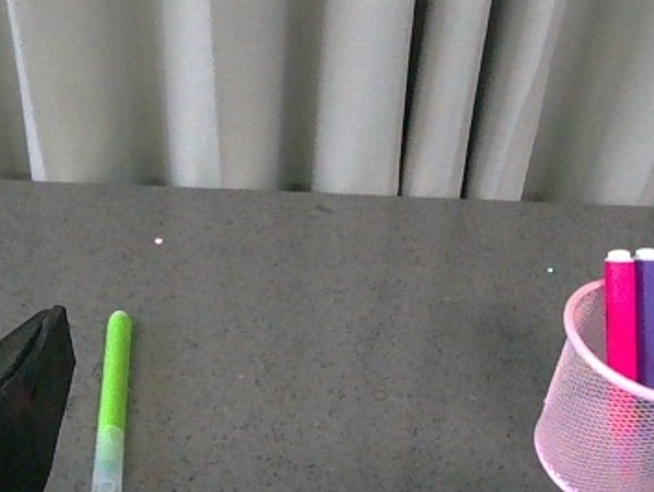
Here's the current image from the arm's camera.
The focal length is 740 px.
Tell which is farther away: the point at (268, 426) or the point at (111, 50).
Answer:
point at (111, 50)
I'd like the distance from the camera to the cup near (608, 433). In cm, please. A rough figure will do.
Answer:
39
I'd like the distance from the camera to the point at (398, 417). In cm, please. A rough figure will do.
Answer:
46
